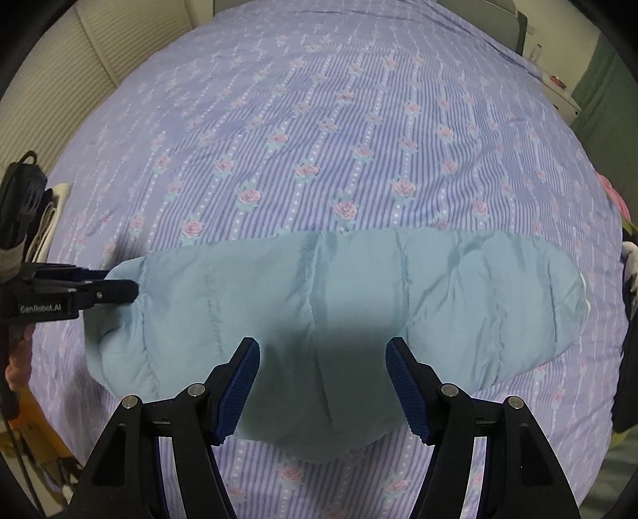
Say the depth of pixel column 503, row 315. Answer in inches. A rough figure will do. 7in from the camera.
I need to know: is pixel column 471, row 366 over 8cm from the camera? yes
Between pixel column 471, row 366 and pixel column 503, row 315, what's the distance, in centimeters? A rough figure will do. It's about 5cm.
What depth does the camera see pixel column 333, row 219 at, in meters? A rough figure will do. Depth: 0.23m.
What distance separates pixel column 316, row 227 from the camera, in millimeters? Estimated at 226mm.
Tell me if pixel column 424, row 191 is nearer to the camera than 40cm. yes
